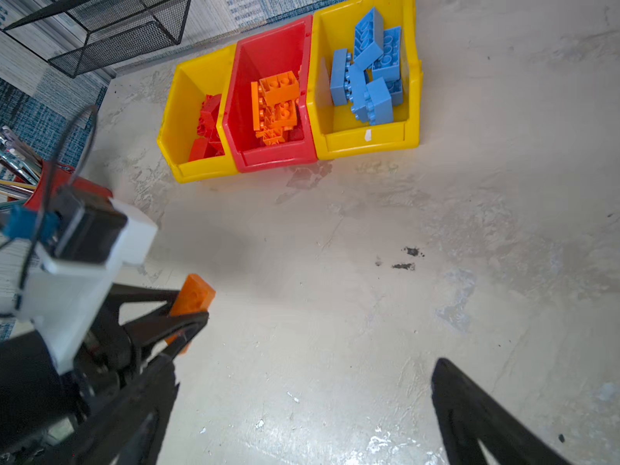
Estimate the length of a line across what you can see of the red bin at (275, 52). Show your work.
Actual size ~ 18.4 cm
Edges: (266, 32), (270, 168)
Apparent size = sqrt((270 - 266)**2 + (168 - 32)**2) = 136 px
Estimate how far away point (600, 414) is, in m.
0.209
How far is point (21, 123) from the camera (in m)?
0.584
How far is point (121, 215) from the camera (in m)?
0.156
